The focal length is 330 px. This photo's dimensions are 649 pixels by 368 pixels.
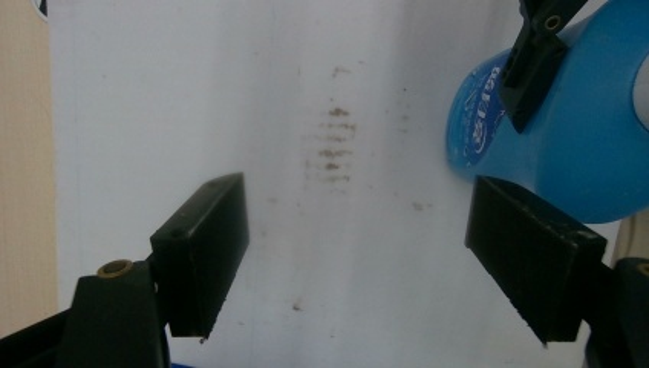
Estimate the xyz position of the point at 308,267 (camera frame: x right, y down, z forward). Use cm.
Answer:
(-1.3, 7.5, 29.7)

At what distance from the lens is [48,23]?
29.0cm

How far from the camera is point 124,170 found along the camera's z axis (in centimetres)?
30.2

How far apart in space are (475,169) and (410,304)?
0.144 m

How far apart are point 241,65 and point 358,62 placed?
98 mm

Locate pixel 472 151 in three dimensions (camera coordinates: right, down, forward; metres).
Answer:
(0.094, -0.020, 0.208)

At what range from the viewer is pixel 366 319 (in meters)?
0.298

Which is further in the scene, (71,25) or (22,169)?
(22,169)

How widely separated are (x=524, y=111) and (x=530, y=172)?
0.102 feet

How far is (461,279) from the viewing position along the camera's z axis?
0.283 m

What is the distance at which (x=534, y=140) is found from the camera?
13.1 centimetres

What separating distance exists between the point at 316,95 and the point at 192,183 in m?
0.135

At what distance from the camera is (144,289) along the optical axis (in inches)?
2.45

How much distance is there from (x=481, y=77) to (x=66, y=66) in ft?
1.124

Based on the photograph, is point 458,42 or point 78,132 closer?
point 458,42

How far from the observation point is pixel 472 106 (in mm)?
207

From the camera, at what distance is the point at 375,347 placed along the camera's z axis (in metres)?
0.301

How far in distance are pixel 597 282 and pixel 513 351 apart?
0.280m

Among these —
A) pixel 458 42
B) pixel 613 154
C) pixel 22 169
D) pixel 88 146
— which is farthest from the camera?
pixel 22 169

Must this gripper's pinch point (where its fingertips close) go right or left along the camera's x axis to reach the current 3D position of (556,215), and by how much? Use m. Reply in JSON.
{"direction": "right", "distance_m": 0.043}

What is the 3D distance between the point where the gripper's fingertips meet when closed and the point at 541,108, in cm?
8.5

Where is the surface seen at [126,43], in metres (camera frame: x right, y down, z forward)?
(-0.170, -0.121, 0.284)

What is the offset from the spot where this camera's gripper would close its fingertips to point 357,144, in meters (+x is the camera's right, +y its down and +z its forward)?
(0.018, -0.039, 0.163)

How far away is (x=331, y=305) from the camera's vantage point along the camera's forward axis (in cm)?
30.0

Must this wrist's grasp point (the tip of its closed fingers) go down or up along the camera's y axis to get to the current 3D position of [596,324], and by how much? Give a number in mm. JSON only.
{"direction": "down", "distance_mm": 21}

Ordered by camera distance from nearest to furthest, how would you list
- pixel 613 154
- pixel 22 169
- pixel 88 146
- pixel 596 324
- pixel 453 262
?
pixel 596 324 → pixel 613 154 → pixel 453 262 → pixel 88 146 → pixel 22 169

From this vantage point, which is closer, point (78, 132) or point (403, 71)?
point (403, 71)
